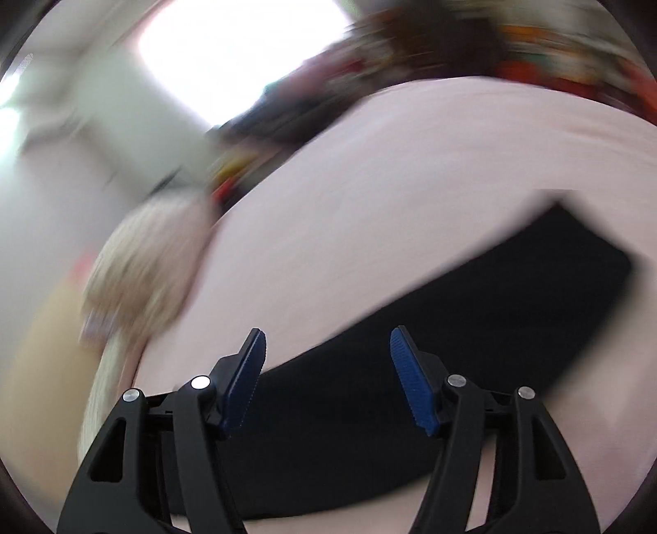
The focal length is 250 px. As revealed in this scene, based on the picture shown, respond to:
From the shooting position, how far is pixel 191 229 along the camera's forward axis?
888 mm

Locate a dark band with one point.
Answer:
[472,329]

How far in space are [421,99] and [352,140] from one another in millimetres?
252

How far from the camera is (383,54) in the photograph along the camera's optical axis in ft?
4.323

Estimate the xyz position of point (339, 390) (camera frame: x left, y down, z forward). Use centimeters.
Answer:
(-1.0, 11.2, 21.4)

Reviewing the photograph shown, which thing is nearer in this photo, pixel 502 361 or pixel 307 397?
pixel 502 361

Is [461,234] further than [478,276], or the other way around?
[461,234]

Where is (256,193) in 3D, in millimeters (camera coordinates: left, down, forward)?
(312, -322, 1041)

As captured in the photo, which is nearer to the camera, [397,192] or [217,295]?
[397,192]

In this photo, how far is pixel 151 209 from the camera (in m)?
0.855

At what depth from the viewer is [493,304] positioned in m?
0.171

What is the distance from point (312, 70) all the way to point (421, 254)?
163.8cm

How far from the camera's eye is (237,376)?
78mm

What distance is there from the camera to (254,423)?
0.241m

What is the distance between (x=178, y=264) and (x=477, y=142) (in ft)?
2.817

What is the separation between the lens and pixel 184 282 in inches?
29.15

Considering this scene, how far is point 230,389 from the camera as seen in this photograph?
7.1cm

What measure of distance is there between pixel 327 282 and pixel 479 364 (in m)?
0.227
